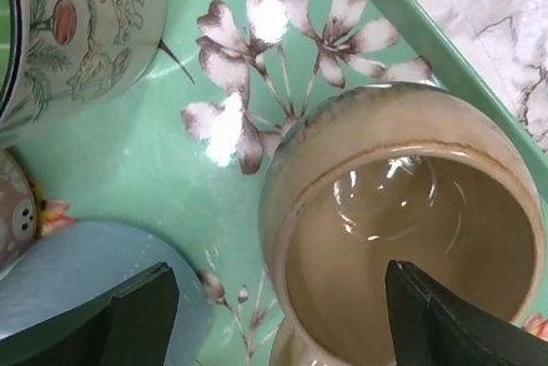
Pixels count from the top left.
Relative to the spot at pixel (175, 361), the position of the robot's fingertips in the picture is higher.
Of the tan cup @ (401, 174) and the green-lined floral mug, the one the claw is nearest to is the tan cup.
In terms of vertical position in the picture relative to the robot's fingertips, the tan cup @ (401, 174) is further up.
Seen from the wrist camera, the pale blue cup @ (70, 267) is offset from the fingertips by 3.6 inches left.
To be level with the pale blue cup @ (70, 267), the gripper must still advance 1.3 inches.
